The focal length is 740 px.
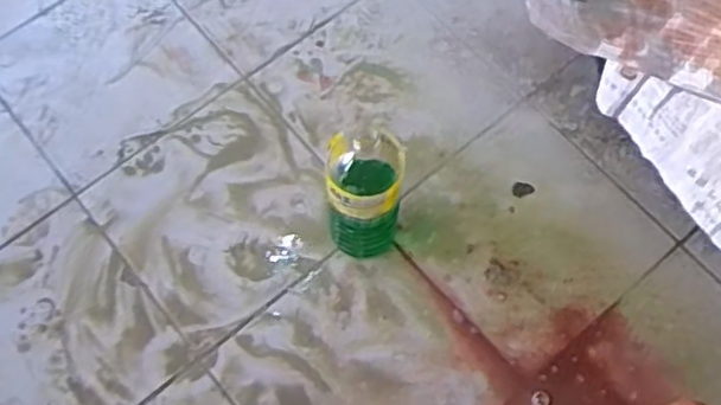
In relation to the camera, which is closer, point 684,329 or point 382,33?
point 684,329

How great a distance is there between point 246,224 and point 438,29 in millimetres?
436

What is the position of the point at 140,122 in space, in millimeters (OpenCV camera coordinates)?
(-331, -120, 1107)

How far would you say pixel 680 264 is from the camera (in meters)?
1.023

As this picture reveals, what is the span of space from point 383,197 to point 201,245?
340 mm

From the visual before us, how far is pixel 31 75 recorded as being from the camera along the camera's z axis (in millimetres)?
1151

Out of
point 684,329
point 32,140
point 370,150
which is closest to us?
point 370,150

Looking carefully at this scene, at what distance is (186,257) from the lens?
1037 mm

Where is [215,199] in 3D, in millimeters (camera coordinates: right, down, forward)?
(-211, -4, 1068)

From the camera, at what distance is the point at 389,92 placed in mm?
1132

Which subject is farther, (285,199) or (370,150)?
(285,199)

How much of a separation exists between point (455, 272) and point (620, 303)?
22.6cm

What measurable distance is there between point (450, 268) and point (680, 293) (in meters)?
0.316

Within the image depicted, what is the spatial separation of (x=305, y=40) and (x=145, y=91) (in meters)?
0.260

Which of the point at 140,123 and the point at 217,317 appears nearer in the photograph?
the point at 217,317

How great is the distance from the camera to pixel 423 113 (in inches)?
44.07

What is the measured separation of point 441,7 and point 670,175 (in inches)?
24.10

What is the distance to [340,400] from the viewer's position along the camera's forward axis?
963 millimetres

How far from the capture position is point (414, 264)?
3.349 feet

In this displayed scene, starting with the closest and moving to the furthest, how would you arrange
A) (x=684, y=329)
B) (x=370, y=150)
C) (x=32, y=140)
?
(x=370, y=150) → (x=684, y=329) → (x=32, y=140)

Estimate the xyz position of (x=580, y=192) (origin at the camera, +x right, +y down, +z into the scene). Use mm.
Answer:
(316, -14, 1058)

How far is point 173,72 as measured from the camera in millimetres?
1141

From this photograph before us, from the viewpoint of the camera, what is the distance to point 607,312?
997mm
